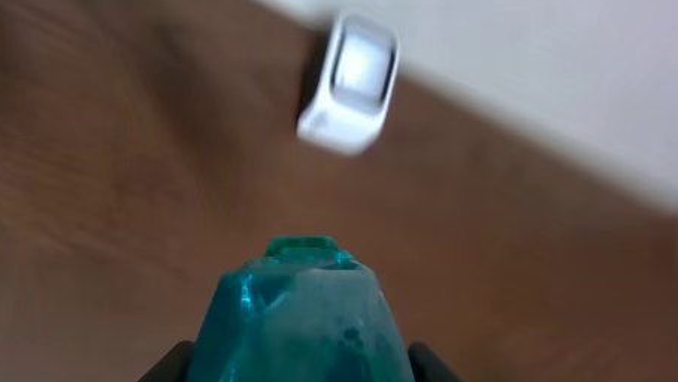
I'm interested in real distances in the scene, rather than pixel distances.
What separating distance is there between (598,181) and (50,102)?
83.3 cm

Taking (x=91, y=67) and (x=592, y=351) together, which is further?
(x=592, y=351)

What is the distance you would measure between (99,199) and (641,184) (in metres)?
0.927

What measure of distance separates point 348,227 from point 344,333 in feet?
1.590

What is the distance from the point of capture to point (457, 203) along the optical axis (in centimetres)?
66.3

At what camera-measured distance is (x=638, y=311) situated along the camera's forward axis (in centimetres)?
82.1

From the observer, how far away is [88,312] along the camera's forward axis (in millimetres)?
391

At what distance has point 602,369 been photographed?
2.401 ft

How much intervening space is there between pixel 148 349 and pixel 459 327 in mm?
369

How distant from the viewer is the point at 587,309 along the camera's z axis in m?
0.751

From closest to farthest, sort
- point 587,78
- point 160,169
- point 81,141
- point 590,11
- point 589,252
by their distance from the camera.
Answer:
point 81,141 → point 160,169 → point 590,11 → point 587,78 → point 589,252

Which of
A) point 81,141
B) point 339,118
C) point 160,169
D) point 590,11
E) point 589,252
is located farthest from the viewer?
point 589,252

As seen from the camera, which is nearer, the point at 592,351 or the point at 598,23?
the point at 598,23

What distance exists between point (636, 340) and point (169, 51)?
31.72 inches

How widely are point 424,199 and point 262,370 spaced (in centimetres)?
57.6

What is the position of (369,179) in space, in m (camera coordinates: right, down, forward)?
(0.035, -0.013, 0.593)

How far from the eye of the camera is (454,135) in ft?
2.293

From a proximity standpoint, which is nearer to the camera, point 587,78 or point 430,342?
point 430,342

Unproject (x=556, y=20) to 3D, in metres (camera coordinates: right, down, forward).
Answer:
(0.249, -0.198, 0.587)

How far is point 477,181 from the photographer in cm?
69.7

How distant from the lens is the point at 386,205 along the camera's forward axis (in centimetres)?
59.6

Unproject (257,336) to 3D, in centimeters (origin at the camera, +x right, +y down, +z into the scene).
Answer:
(-1.2, 2.2, 7.2)

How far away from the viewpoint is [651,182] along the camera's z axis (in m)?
0.950
